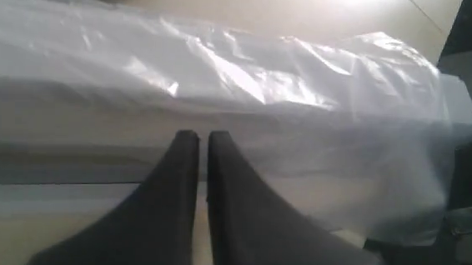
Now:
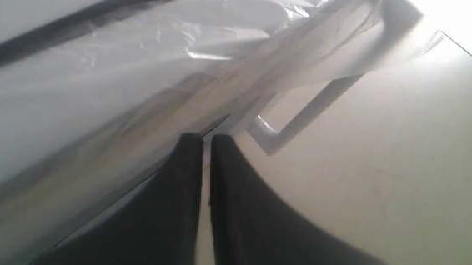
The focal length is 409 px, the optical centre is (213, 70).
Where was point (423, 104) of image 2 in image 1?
[322, 11]
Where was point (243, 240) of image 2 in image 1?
on the gripper
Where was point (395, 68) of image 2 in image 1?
out of view
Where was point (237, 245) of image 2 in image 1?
on the gripper
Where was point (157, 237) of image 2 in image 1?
on the gripper
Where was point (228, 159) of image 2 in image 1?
on the gripper
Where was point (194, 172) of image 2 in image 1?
on the gripper
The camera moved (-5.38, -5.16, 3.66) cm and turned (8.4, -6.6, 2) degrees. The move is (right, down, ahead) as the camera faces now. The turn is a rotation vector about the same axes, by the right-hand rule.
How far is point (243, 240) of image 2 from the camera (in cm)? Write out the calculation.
Same point in image 1: it moves with the camera, so can't triangulate
Depth ≈ 6.3 cm
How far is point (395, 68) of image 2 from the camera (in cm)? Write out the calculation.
Same point in image 1: out of view, so can't triangulate
Depth ≈ 59.7 cm
